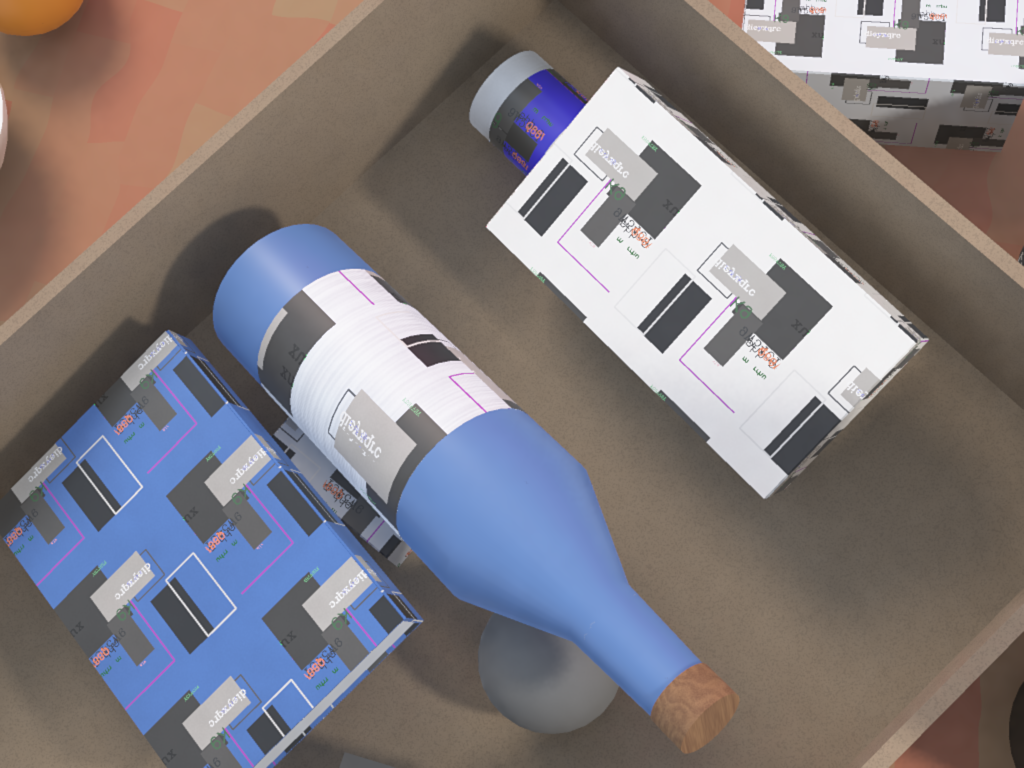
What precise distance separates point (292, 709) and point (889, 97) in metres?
0.399

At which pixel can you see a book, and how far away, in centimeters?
[201, 567], 67.4 centimeters

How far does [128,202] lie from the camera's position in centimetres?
81.8

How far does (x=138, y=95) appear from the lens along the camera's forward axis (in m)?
0.835

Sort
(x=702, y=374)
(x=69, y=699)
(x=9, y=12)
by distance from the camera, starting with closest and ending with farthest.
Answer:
(x=702, y=374) < (x=69, y=699) < (x=9, y=12)

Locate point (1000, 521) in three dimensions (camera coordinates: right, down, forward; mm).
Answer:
(231, 65, 706)

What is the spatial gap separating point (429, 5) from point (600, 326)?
18.1 centimetres

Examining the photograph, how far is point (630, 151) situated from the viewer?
0.680 meters

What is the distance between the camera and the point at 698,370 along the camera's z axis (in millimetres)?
673

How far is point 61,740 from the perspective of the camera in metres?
0.737

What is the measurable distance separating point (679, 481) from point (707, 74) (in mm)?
197

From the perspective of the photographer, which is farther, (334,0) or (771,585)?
(334,0)

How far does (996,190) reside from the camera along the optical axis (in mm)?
754

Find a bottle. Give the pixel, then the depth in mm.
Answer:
[453,465], 605 mm

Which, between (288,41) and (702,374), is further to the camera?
(288,41)

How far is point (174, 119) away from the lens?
82.8 centimetres

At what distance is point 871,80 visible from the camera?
70.5 cm

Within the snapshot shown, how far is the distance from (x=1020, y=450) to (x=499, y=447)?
27.0 centimetres

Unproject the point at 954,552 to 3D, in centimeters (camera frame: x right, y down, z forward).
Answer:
(20.9, 8.0, 70.5)
